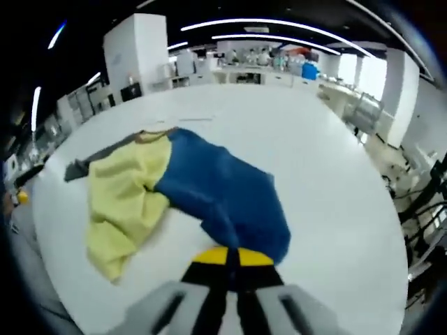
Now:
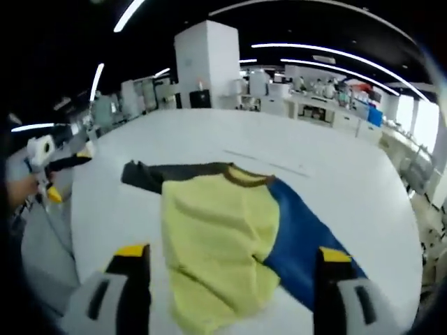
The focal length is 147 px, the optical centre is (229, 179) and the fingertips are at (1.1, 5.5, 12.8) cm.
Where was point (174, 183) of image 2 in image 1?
[98, 161]
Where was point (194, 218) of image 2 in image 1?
[107, 177]
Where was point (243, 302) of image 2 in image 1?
[134, 226]
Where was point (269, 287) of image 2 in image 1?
[159, 210]
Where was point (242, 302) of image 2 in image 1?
[133, 226]
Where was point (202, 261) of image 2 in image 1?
[108, 204]
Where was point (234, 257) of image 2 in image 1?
[128, 190]
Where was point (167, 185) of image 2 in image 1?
[93, 164]
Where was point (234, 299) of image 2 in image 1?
[126, 224]
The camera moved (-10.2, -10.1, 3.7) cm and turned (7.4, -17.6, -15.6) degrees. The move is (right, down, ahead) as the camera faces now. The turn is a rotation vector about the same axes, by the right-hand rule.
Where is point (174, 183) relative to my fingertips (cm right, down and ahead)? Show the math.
Same point in image 1: (98, 161)
Lens distortion: too large to triangulate
Depth ≈ 34.8 cm
Right of the camera ≈ -13.6 cm
Down from the camera ≈ 1.1 cm
From the fingertips = (right, down, depth) - fingertips = (-13.6, 1.1, 34.8) - (1.1, 5.5, 12.8) = (-14.7, -4.4, 22.0) cm
Is that point where the fingertips would close? no
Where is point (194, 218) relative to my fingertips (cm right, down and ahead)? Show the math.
Same point in image 1: (107, 177)
Lens distortion: too large to triangulate
Depth ≈ 25.9 cm
Right of the camera ≈ -6.5 cm
Down from the camera ≈ 7.2 cm
From the fingertips = (right, down, depth) - fingertips = (-6.5, 7.2, 25.9) - (1.1, 5.5, 12.8) = (-7.6, 1.7, 13.1) cm
Is that point where the fingertips would close? no
